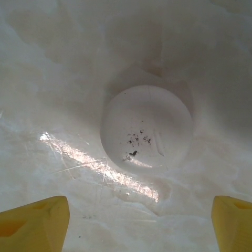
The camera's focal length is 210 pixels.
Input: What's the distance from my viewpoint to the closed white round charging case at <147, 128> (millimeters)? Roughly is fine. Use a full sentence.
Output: The range from the camera to the closed white round charging case at <147, 128> is 101 millimeters.
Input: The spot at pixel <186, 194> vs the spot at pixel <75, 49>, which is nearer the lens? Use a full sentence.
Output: Checking the spot at pixel <186, 194> against the spot at pixel <75, 49>, the one with less depth is the spot at pixel <75, 49>.
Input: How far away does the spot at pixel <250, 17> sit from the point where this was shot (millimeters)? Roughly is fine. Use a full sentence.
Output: Measured from the camera, the spot at pixel <250, 17> is 98 millimeters away.
